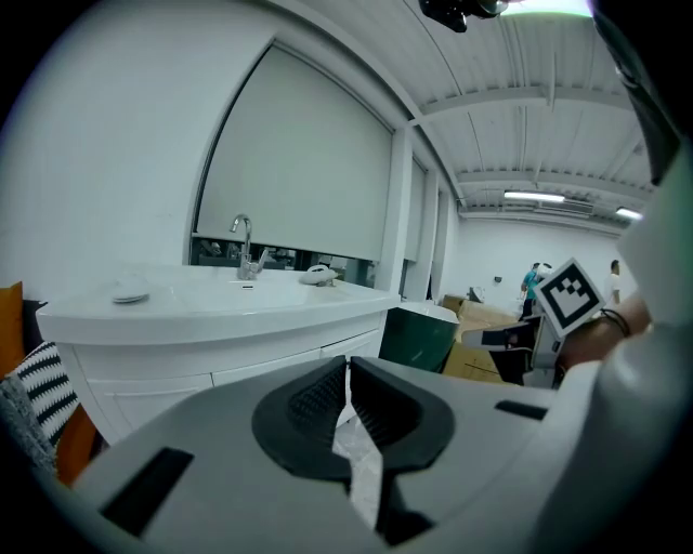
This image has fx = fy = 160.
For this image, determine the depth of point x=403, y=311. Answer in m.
1.03 m.
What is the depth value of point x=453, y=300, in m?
2.91 m.
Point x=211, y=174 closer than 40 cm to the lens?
No.
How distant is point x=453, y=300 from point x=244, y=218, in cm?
352 cm.
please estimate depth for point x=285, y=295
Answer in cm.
51 cm.
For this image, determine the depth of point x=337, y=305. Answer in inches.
17 in.
